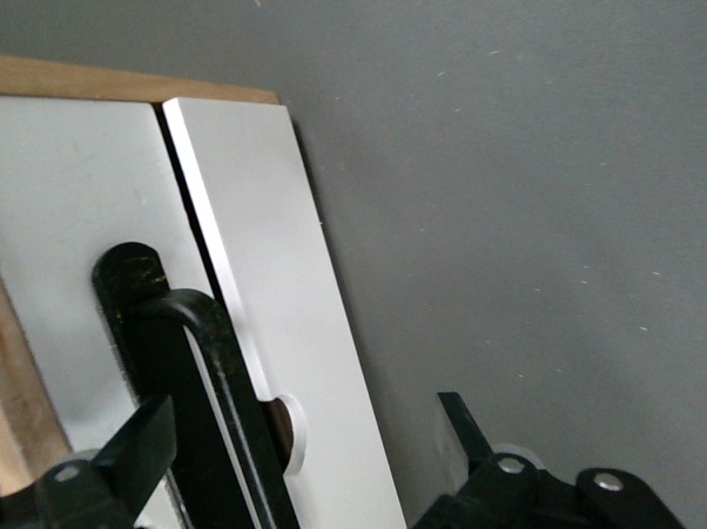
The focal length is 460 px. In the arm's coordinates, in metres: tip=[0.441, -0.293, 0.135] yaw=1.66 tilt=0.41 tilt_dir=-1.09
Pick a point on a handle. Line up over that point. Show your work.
Handle: at (196, 388)
Going straight down, the gripper lands at: (404, 295)
Offset right in the image ≈ -0.041 m
Offset up in the image ≈ 0.011 m (measured parallel to the ground, though from here the point appears below the landing spot)
Image right, in the arm's axes = (cos(yaw), sin(yaw)) = (cos(1.66), sin(1.66)) = (-0.089, 0.996)
Image up, in the arm's axes = (-sin(yaw), cos(yaw)) = (-0.996, -0.089)
Move = offset right · image right + offset up · image up = -0.041 · (-0.089, 0.996) + 0.011 · (-0.996, -0.089) = (-0.007, -0.042) m
New position = tip + move = (0.441, -0.293) + (-0.007, -0.042) = (0.434, -0.335) m
Length of the move = √((-0.007)² + (-0.042)²) = 0.043 m
Lined up to begin with (within 0.02 m)? 0.043 ≥ 0.02, so no
